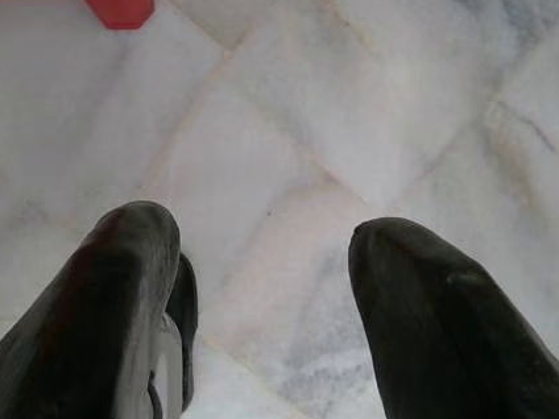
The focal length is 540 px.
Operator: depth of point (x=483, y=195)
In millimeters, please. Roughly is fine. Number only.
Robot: 689
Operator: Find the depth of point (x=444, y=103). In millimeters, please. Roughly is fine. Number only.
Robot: 675
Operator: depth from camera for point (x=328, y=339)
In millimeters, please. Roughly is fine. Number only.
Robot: 662
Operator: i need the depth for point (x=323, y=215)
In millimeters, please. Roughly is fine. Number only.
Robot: 657
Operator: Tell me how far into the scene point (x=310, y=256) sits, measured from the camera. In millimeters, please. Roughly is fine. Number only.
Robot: 656
